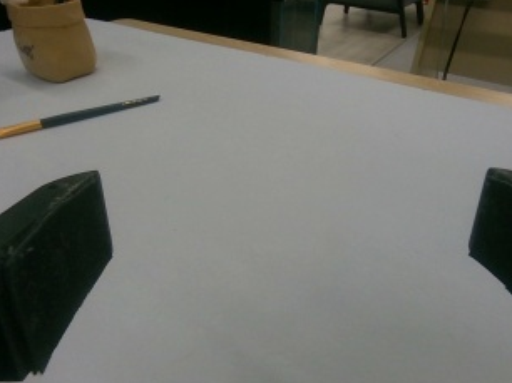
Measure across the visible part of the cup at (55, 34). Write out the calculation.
True size ≈ 7.4 cm
Edges: (17, 46), (86, 25)
Size in pixels = √((86 − 17)² + (46 − 25)²) = 72 px
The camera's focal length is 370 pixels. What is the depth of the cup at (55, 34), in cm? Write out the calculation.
Depth = focal length × true size / size in pixels = 370 × 7.4 / 72 = 38.0 cm
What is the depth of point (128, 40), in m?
0.527
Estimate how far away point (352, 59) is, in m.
2.664
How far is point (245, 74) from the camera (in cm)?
42.5
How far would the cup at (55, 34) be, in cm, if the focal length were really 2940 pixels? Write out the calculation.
Depth = focal length × true size / size in pixels = 2940 × 7.4 / 72 = 302.2 cm
